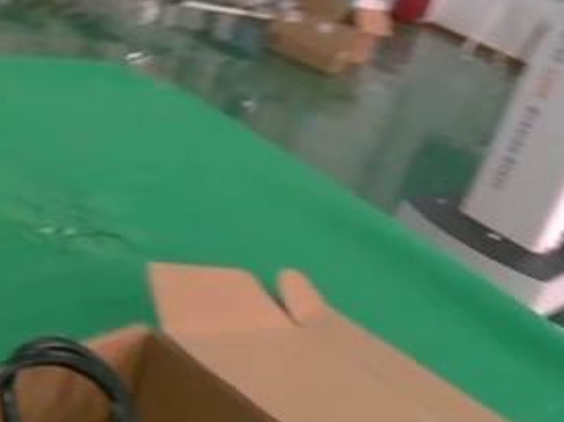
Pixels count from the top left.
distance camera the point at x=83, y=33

It's roughly 4.109 metres from the lens.

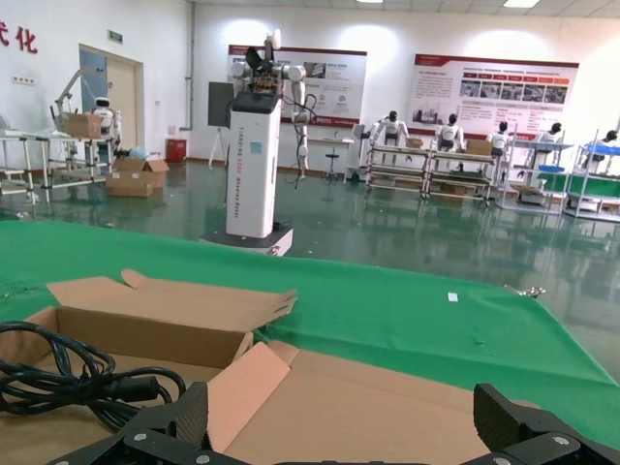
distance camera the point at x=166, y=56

It's roughly 6.414 metres from the lens.

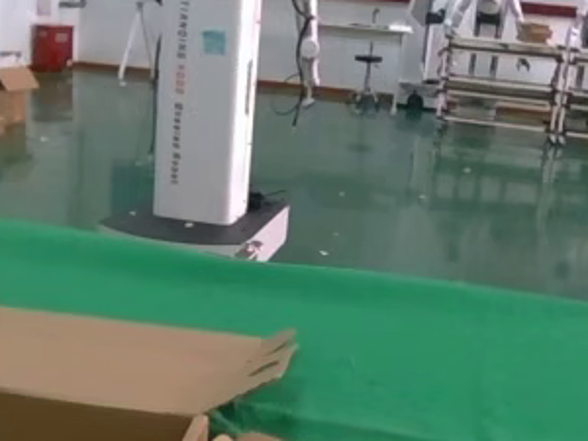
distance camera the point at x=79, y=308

It's roughly 0.708 metres from the lens.

